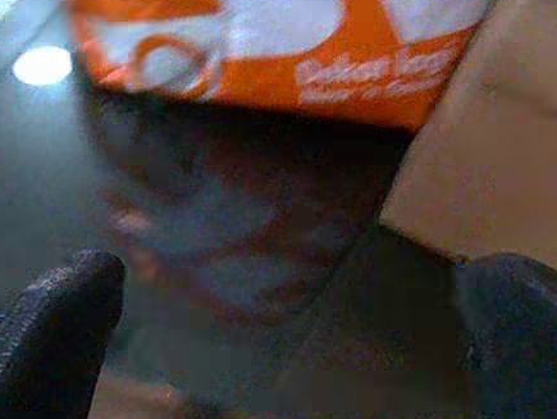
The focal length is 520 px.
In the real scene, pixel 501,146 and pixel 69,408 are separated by 254 millimetres, point to point.
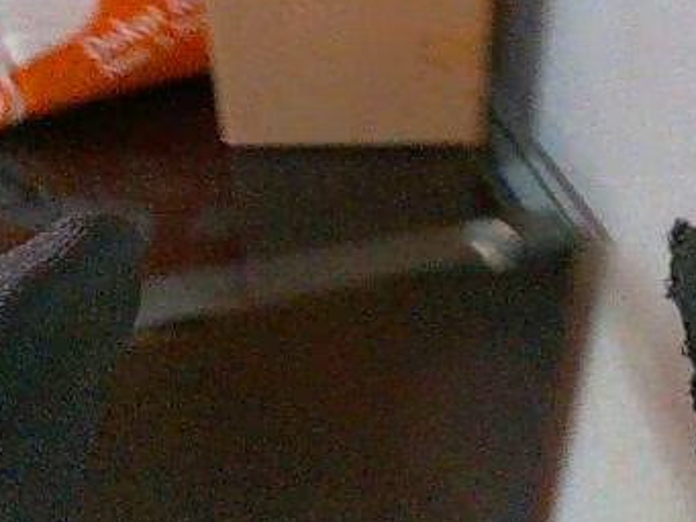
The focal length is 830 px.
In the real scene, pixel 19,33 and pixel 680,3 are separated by 404 millimetres, point to point.
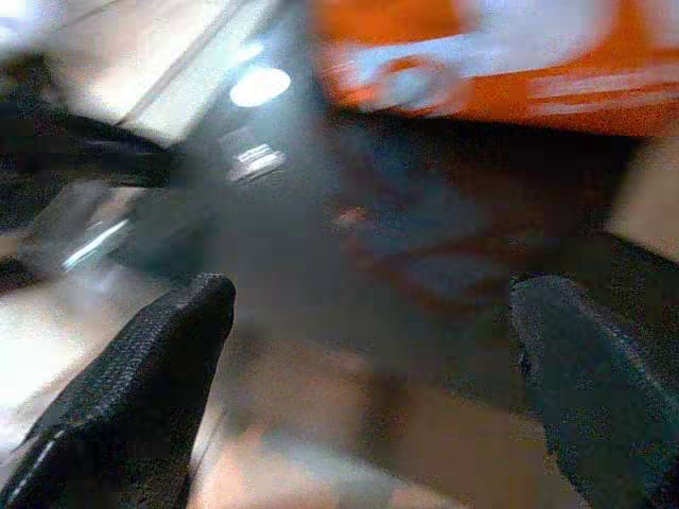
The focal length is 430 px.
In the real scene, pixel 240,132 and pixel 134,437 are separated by 310 millimetres, point to point.
